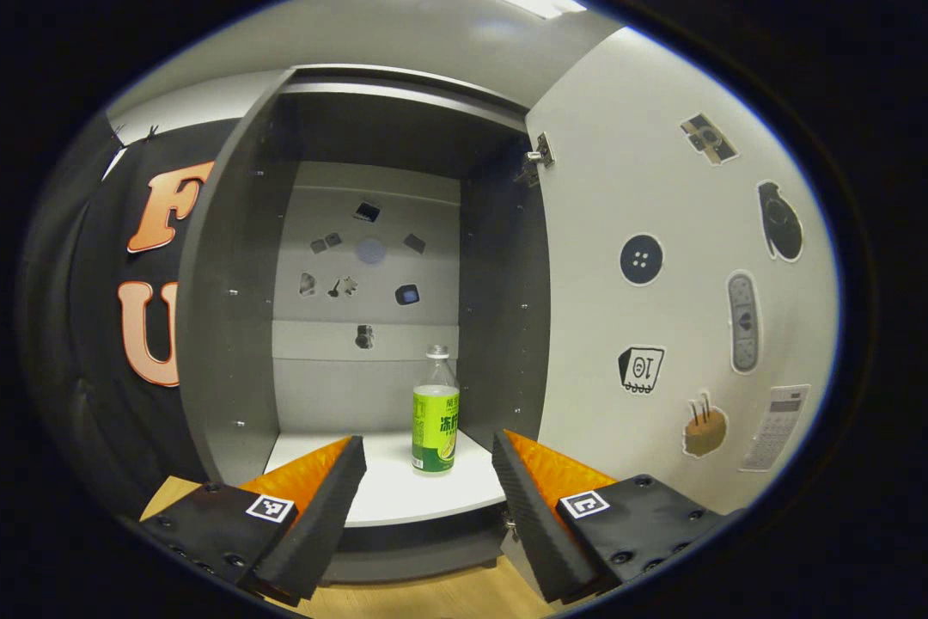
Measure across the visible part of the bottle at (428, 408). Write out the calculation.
Real size ≈ 5.9 cm
Edges: (412, 408), (458, 409)
Size in the image = √((458 − 412)² + (409 − 408)²) = 46 px
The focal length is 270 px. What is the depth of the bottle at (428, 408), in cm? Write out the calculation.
Depth = focal length × real size / size in the image = 270 × 5.9 / 46 = 34.6 cm
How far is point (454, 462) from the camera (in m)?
0.37
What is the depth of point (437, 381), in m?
0.34
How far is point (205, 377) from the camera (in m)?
0.18
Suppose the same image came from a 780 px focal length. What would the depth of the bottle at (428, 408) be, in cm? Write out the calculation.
Depth = focal length × real size / size in the image = 780 × 5.9 / 46 = 100.0 cm
